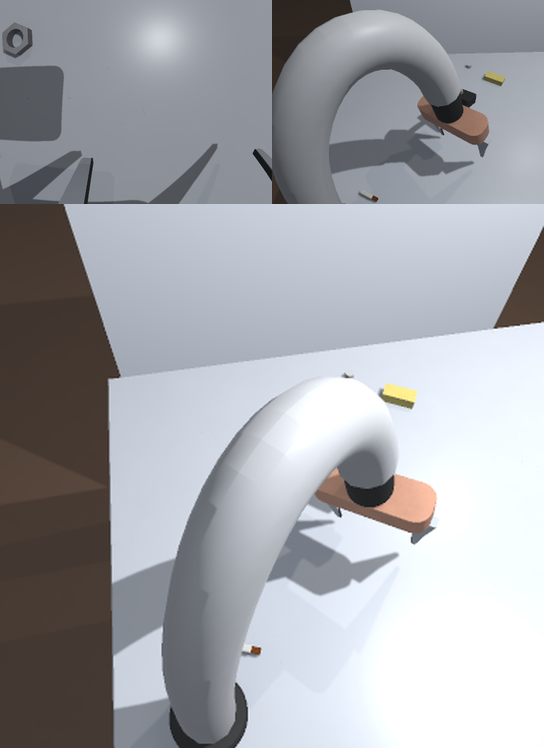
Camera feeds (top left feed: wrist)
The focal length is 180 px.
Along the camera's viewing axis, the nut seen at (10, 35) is 8 cm out.
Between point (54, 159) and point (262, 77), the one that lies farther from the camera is point (262, 77).
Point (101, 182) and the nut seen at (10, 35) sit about 11 cm from each other.
